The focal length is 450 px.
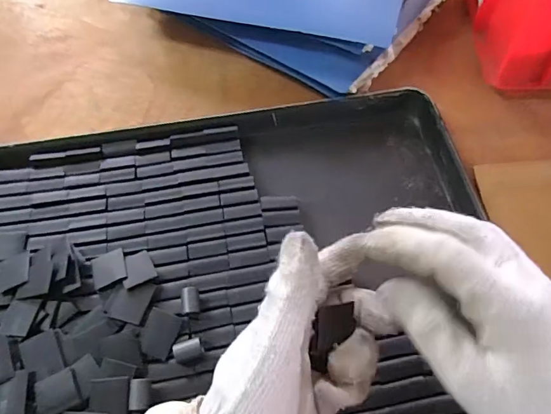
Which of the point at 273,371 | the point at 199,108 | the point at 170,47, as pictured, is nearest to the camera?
the point at 273,371

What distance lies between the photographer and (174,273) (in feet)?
1.178

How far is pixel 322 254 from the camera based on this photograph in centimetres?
29.2

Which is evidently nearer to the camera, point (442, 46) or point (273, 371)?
point (273, 371)

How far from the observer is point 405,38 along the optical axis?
1.559 ft

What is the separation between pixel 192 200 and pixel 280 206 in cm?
7.9

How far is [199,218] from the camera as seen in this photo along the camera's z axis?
388 mm

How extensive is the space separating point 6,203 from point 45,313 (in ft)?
0.405

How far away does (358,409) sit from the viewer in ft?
1.023

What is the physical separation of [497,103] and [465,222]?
292mm

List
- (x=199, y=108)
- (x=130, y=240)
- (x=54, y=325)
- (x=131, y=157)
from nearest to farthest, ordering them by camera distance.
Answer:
(x=54, y=325)
(x=130, y=240)
(x=131, y=157)
(x=199, y=108)

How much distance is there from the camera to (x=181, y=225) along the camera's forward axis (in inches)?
15.17

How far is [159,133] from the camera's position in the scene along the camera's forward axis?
428mm

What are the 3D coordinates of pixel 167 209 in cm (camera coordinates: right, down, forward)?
(-9.5, 0.2, 39.3)

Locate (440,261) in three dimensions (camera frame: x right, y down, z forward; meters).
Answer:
(0.082, 0.027, 0.222)

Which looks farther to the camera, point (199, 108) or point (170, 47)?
point (170, 47)

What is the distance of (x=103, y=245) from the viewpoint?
37.3 cm

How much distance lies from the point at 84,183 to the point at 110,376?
0.597 ft

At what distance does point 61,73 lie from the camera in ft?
1.651

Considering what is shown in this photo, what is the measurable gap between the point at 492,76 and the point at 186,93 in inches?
12.80

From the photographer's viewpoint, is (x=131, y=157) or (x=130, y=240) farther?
(x=131, y=157)

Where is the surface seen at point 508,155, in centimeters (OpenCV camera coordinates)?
(22.9, -5.1, 43.8)

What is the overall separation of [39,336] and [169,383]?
0.105m
